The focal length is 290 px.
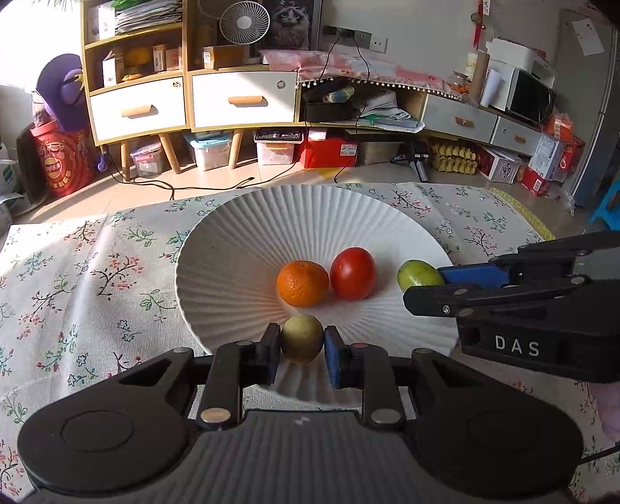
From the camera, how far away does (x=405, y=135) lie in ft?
3.616

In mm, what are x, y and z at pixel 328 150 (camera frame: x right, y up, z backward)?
(106, 453, -1071)

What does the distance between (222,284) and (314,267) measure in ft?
0.216

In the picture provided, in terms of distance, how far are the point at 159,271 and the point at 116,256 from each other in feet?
0.179

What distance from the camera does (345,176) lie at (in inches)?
42.61

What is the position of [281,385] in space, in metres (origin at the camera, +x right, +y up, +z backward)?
(-0.010, -0.060, -0.136)

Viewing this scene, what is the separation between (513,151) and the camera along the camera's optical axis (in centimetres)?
120.4

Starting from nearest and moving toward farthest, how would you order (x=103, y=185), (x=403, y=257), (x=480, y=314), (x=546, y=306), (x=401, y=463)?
(x=401, y=463) → (x=546, y=306) → (x=480, y=314) → (x=403, y=257) → (x=103, y=185)

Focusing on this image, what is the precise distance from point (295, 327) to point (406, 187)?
301 mm

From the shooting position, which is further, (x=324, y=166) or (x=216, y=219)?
(x=324, y=166)

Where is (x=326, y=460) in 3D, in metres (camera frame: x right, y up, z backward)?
(0.005, -0.037, -0.046)

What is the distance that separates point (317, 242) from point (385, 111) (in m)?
1.007

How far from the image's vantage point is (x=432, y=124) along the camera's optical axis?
41.03 inches

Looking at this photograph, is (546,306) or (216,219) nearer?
(546,306)

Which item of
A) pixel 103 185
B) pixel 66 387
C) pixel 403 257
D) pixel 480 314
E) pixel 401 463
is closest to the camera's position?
pixel 401 463

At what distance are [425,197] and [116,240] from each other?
0.371m

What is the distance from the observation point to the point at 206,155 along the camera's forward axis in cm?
101.2

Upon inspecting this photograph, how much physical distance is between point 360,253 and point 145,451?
18.8cm

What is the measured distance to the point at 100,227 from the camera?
10.78 inches

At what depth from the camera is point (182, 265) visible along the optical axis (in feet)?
0.603

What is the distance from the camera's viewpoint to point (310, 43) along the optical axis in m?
0.951

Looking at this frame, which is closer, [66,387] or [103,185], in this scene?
[66,387]

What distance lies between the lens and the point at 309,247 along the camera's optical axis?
25.4 centimetres
